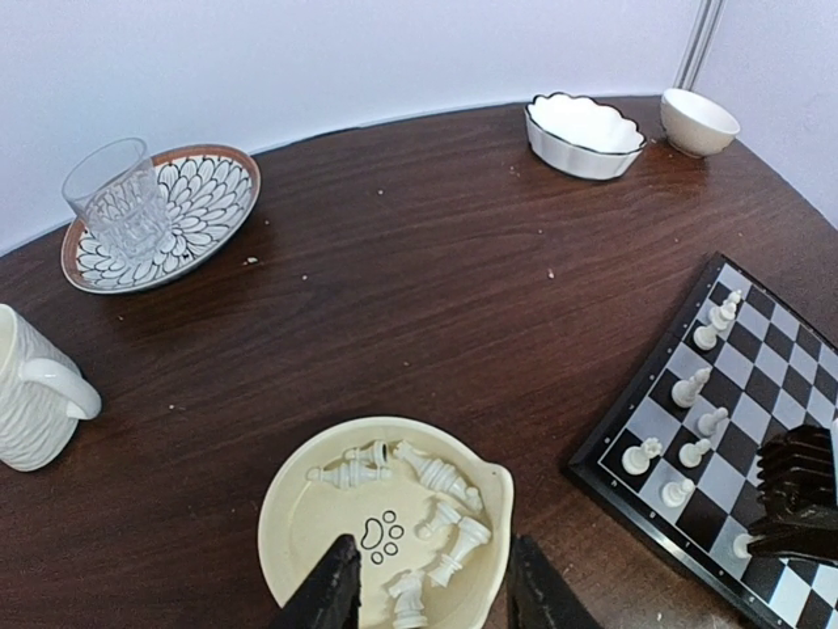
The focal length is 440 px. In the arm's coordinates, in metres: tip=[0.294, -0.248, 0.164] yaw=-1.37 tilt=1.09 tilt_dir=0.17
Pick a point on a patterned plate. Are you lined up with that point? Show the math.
Patterned plate: pixel (207, 182)
Spot straight below the gripper: (420, 591)
Gap right in the image ≈ -0.228 m
Gap up in the image ≈ 0.343 m
Image right, in the arm's axes = (cos(yaw), sin(yaw)) = (cos(-1.37), sin(-1.37)) = (0.199, -0.980)
Image up, in the arm's axes = (-sin(yaw), cos(yaw)) = (0.980, 0.199)
Move = gap right × image right + gap up × image up = -0.228 × (0.199, -0.980) + 0.343 × (0.980, 0.199) = (0.291, 0.292) m
Goal = tip + move = (0.294, -0.248) + (0.291, 0.292) = (0.585, 0.044) m
Distance to move = √(0.291² + 0.292²) = 0.412 m
Lined up (within 0.02 m)? 0.412 ≥ 0.02, so no
